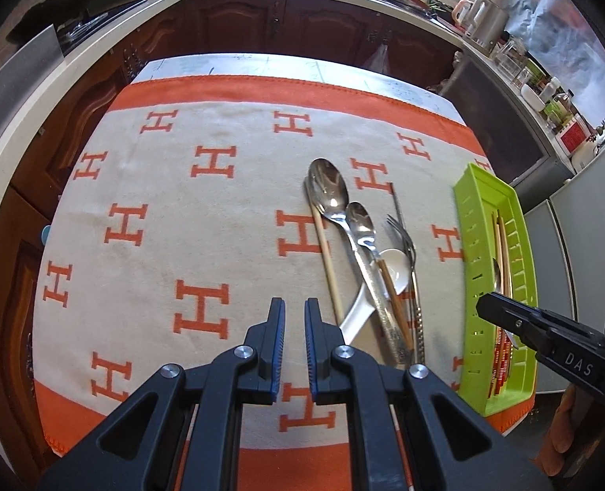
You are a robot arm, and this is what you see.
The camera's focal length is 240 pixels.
Range to the point at 265,335?
Options: 7 inches | 12 inches | 4 inches
4 inches
Find the real distance, not the image one, between the point at 414,95 and the green tray at 470,212.
Options: 6 inches | 12 inches
12 inches
what depth is the point at 257,360 at
Options: 3 inches | 7 inches
3 inches
Camera distance of the green tray at 470,212?
Options: 10 inches | 21 inches
10 inches
what is distance of the point at 243,218 to the camera
Options: 8 inches | 17 inches | 4 inches
8 inches
Which is closer to the camera if you compare the point at 140,327 and the point at 157,378?
Options: the point at 140,327 | the point at 157,378
the point at 157,378
Does the point at 414,95 or the point at 352,375 sit farther from the camera?
Options: the point at 352,375 | the point at 414,95
the point at 414,95
